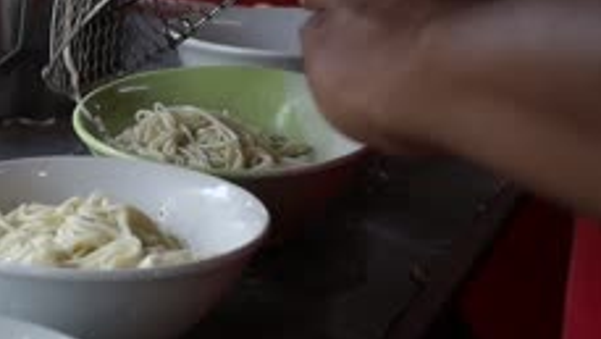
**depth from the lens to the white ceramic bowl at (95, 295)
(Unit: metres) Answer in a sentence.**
From the viewpoint of this photo, the white ceramic bowl at (95, 295) is 1.1 meters away.

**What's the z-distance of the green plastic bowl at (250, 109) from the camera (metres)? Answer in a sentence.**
The z-distance from the camera to the green plastic bowl at (250, 109) is 1.4 meters.

